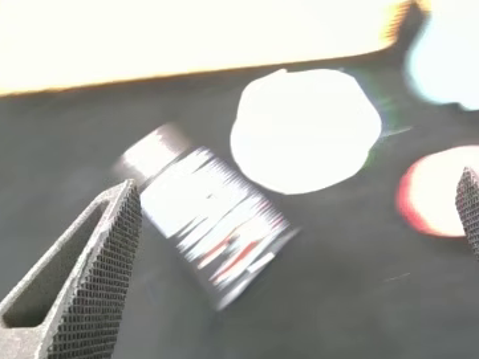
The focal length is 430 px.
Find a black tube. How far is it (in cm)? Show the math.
Position in the image: (208, 217)
Edges: (167, 239), (233, 171)
Apparent size = √((233 - 167)² + (239 - 171)²) = 95 px
Physical size ≈ 7.8 cm
Distance from the camera = focal length · physical size / apparent size = 430 · 7.8 / 95 = 35.3 cm
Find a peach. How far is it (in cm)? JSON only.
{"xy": [439, 194], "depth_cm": 32.5}
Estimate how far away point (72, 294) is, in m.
0.082
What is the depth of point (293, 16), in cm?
39.2
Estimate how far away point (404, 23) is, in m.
0.486
